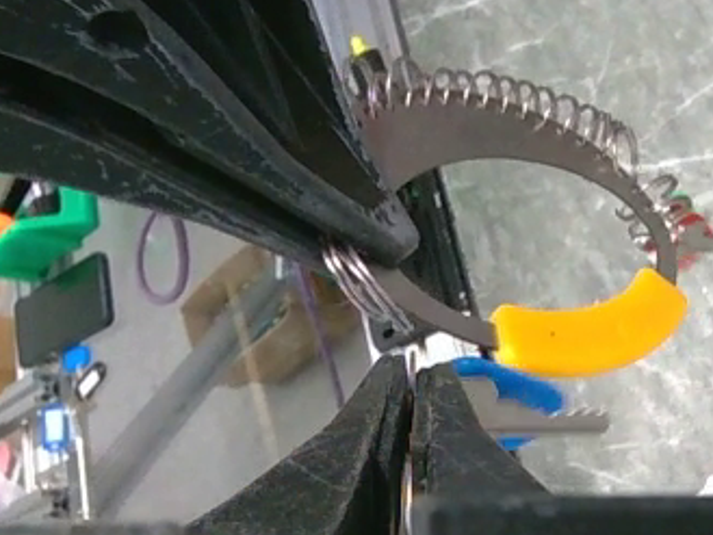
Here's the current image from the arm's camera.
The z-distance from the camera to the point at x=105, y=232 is 89cm.
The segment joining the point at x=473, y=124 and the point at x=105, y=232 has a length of 72cm.
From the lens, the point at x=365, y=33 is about 68cm away.
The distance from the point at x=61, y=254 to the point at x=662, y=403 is 66cm.
